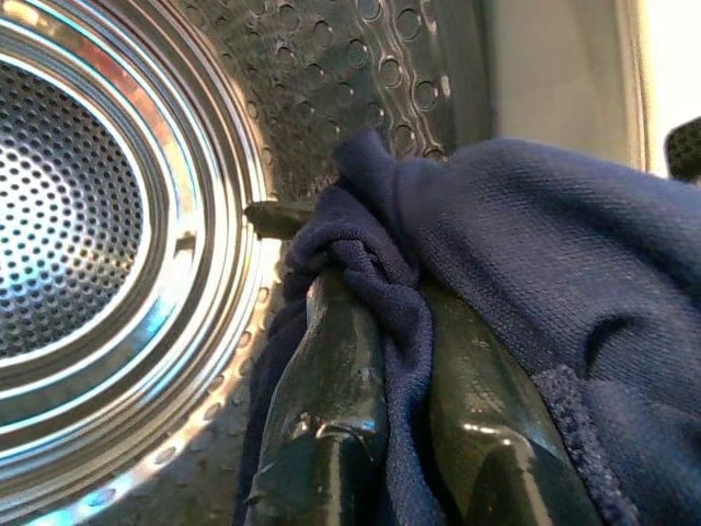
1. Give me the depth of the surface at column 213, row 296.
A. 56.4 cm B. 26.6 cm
A. 56.4 cm
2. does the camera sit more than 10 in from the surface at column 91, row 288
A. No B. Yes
B. Yes
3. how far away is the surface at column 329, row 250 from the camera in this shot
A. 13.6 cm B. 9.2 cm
B. 9.2 cm
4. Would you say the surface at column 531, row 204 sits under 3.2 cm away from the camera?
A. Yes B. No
B. No
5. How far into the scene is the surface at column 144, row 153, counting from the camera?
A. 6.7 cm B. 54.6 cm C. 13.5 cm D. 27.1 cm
B. 54.6 cm
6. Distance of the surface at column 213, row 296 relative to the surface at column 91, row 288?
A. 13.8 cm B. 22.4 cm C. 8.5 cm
A. 13.8 cm
